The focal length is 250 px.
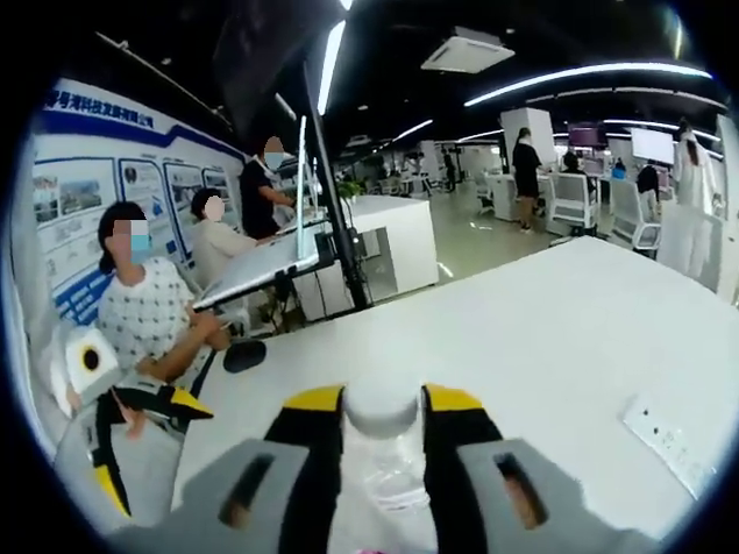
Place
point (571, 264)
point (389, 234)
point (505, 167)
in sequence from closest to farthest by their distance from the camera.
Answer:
1. point (571, 264)
2. point (389, 234)
3. point (505, 167)

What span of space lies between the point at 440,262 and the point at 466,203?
318.7 cm

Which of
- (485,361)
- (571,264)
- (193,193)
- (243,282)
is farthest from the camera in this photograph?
(193,193)

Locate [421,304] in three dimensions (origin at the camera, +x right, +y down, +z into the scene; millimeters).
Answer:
(107, 56, 491)

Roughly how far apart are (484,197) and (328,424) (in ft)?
15.55

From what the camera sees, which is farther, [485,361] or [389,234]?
[389,234]

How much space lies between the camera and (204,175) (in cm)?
271.3

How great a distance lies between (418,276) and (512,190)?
2.64 meters

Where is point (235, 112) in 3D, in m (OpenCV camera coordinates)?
(-0.409, -0.494, 0.527)

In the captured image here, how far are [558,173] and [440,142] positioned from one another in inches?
147.28

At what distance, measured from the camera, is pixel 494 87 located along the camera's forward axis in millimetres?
3123

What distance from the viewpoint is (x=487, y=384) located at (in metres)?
0.27

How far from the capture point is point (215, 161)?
315.8 centimetres

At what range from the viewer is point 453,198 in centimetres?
520.3

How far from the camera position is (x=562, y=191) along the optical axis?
174.9cm

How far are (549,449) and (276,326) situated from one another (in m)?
2.04

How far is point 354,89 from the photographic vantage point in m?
3.36

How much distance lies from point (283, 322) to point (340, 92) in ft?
12.95

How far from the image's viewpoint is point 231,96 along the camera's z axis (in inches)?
18.29

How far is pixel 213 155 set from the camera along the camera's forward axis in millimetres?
3055

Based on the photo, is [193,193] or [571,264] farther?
[193,193]

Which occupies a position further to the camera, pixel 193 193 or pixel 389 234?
pixel 193 193

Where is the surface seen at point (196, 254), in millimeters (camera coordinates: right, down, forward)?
(-1232, -163, 1408)
